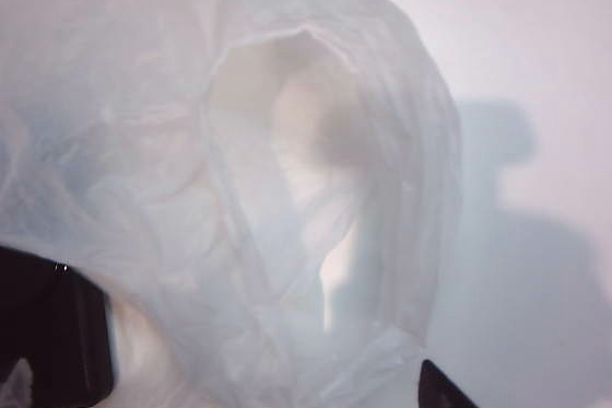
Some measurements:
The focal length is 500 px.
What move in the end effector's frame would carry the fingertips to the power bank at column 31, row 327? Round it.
left by 10 cm / down by 9 cm / forward by 9 cm
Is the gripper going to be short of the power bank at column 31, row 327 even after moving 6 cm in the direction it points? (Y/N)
Y
